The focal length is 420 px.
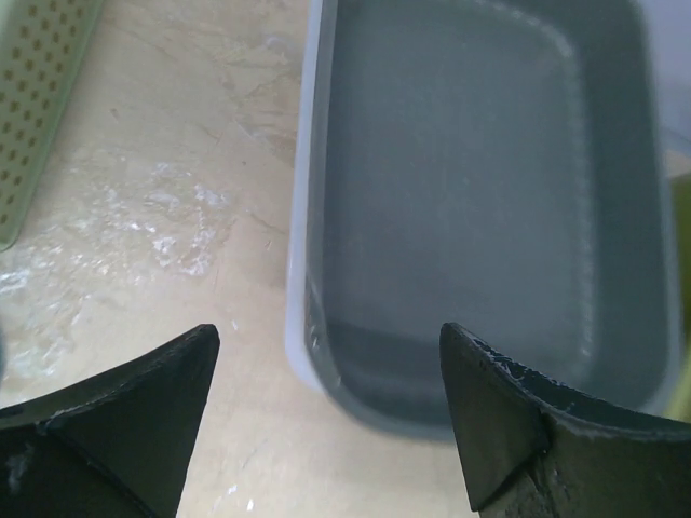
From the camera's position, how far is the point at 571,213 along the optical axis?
0.356 m

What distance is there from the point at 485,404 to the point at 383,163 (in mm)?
231

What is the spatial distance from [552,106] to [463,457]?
1.129ft

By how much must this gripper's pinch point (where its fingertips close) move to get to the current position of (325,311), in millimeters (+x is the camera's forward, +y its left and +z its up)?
(128, 8, -7)

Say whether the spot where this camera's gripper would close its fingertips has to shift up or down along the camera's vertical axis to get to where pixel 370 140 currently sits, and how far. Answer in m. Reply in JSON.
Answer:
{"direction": "up", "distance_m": 0.113}

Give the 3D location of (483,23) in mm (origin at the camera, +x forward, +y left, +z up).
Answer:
(351, -112, 202)

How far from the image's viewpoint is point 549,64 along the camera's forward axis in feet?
1.204

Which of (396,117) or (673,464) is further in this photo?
(396,117)

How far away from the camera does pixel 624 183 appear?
327 mm

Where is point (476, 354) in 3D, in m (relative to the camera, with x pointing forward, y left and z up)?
(0.110, -0.033, -0.024)

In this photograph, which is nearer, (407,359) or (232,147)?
(407,359)

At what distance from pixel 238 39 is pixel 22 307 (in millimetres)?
274

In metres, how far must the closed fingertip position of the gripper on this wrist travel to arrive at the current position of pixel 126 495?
0.077

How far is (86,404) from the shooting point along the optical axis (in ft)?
0.257

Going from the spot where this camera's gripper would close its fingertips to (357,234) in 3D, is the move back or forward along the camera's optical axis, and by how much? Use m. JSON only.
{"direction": "forward", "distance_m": 0.145}

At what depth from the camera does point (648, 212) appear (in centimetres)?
30.8

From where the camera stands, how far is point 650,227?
12.01 inches

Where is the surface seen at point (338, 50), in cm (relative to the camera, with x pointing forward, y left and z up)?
(30.4, 0.9, 15.5)

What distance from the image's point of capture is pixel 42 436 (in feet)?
0.204

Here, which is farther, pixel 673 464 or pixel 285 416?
pixel 285 416

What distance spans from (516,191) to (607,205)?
74 millimetres

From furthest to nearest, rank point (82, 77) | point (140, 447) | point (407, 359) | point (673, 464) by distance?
1. point (82, 77)
2. point (407, 359)
3. point (140, 447)
4. point (673, 464)

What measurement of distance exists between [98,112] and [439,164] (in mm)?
270

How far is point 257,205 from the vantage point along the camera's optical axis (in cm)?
36.0

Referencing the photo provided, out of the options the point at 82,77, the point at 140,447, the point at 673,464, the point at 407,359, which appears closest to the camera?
the point at 673,464

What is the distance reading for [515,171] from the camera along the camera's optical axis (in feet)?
1.128

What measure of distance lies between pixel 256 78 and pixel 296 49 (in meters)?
0.045
